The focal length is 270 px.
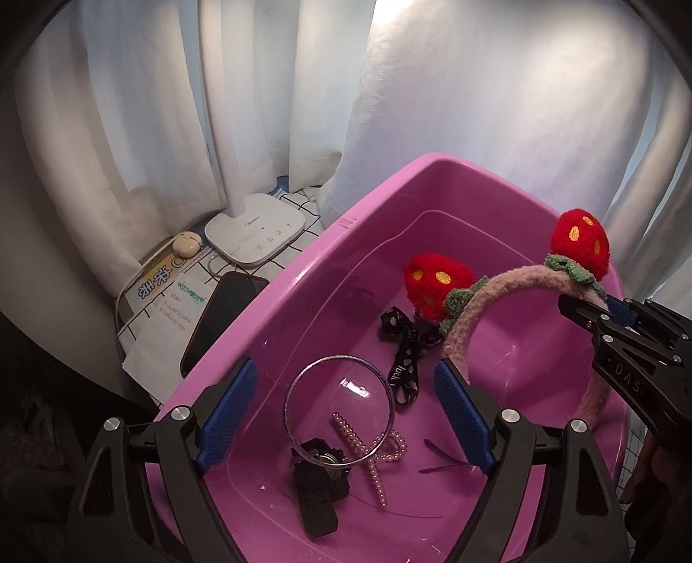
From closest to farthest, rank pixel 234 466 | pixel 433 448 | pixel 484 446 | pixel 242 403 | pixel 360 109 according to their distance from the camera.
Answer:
pixel 484 446 < pixel 242 403 < pixel 234 466 < pixel 360 109 < pixel 433 448

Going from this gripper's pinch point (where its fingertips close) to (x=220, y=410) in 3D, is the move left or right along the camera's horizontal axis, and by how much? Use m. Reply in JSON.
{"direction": "left", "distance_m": 0.042}

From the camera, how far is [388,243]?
0.23 metres

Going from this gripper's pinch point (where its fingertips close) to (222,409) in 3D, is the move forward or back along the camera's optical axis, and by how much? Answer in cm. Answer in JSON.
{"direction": "back", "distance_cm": 5.4}

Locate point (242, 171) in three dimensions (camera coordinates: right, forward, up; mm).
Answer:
(-172, 386, 195)

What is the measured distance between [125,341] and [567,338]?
1.863 ft

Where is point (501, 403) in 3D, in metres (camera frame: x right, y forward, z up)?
(0.194, 0.270, -0.143)

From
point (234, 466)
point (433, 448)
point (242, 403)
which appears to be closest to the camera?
point (242, 403)

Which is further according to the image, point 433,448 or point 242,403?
point 433,448

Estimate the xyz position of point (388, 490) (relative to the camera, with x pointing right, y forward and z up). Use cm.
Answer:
(4.4, 21.6, -20.8)

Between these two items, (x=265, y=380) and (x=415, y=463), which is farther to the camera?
(x=415, y=463)

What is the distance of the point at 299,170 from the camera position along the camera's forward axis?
16.98 inches

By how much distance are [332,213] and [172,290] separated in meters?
0.26

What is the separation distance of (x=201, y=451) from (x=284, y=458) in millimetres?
208

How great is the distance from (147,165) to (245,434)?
0.39m

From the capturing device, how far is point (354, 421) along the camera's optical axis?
258 millimetres

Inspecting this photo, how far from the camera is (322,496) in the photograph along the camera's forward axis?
137 millimetres

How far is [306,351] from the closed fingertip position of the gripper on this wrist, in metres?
0.06

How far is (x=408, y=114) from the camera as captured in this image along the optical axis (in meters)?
0.23

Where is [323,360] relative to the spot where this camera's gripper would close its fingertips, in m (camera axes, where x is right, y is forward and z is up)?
(-0.019, 0.084, -0.024)

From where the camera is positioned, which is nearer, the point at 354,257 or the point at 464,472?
the point at 354,257

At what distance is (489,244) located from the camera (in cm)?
26.8

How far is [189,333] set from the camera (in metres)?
0.31

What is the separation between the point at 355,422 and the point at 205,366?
20.0 cm

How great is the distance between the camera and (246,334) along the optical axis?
4.52 inches

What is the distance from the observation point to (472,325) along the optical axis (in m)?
0.17

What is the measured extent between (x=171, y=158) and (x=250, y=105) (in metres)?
0.14
